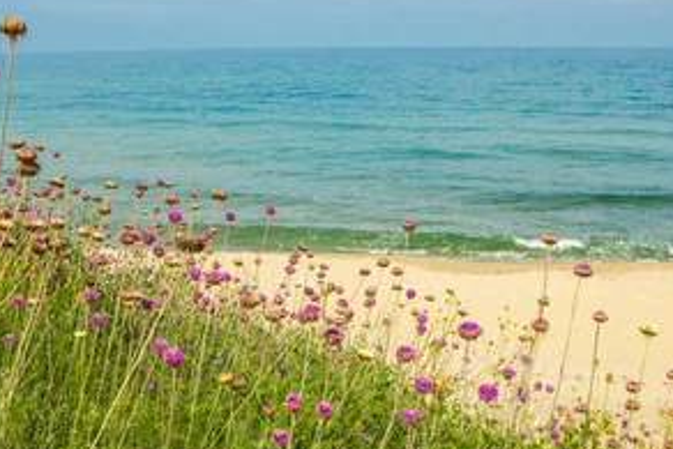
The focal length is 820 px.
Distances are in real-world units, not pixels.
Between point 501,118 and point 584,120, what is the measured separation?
3.62m

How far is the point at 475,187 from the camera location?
2225 cm

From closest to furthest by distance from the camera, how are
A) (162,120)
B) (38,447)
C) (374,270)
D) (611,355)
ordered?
(38,447) < (611,355) < (374,270) < (162,120)

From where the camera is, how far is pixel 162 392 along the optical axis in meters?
3.59

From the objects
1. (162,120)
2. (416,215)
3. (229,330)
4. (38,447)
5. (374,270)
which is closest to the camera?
(38,447)

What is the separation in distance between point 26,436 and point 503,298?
8976 mm

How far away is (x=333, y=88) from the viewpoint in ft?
193

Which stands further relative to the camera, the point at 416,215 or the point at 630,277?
the point at 416,215

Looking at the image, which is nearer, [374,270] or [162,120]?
[374,270]

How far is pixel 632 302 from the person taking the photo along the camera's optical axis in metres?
11.6

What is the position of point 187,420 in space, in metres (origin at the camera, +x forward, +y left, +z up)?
(3.47, 0.64, -0.84)

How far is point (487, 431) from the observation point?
12.9ft

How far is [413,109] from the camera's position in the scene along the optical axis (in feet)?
144

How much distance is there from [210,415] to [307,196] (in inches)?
679

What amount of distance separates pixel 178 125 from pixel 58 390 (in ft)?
107

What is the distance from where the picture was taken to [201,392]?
12.5ft

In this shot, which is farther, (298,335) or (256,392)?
(298,335)

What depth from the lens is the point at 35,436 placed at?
299 cm

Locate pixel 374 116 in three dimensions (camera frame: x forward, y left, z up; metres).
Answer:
(39.85, -1.75, 5.11)

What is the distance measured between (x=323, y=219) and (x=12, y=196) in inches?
477

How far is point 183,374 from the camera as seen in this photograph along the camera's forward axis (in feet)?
13.2

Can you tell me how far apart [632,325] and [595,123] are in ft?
93.5

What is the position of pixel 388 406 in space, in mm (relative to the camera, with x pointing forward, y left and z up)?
(3749, -235, -836)
